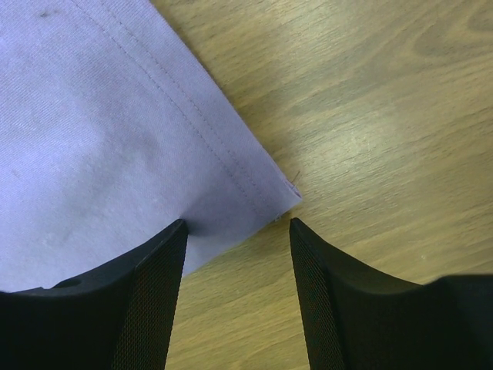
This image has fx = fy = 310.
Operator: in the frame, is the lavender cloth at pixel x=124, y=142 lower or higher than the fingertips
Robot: higher
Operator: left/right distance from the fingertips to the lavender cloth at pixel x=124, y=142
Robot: left: 0.050 meters
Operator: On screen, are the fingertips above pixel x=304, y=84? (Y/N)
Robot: N
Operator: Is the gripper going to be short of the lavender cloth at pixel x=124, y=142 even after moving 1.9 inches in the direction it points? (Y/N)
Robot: N
